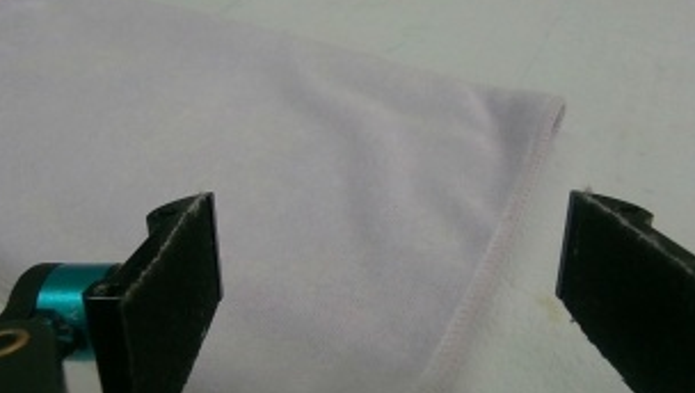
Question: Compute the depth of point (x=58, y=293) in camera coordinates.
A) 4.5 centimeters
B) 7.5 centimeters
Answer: B

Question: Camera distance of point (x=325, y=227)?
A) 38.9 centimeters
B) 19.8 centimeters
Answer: B

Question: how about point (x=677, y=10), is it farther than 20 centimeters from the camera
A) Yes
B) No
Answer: A

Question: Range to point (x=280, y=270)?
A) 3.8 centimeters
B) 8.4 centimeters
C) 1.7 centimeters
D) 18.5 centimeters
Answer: D

